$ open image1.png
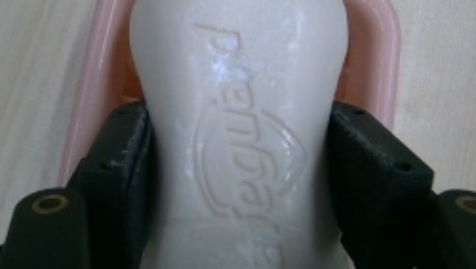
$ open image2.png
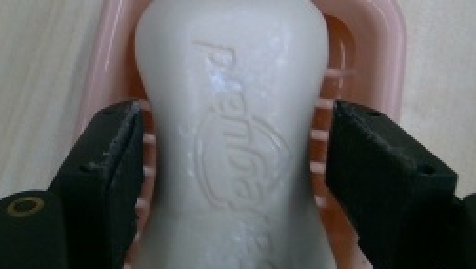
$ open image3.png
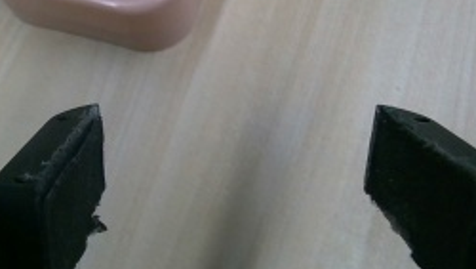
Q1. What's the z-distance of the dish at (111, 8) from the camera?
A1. approx. 138 mm

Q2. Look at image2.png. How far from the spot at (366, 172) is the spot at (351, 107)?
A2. approx. 17 mm

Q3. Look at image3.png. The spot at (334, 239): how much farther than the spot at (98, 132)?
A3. approx. 69 mm

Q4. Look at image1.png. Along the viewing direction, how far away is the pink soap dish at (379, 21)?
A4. approx. 113 mm

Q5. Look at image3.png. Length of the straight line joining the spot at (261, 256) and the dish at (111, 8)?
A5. approx. 104 mm

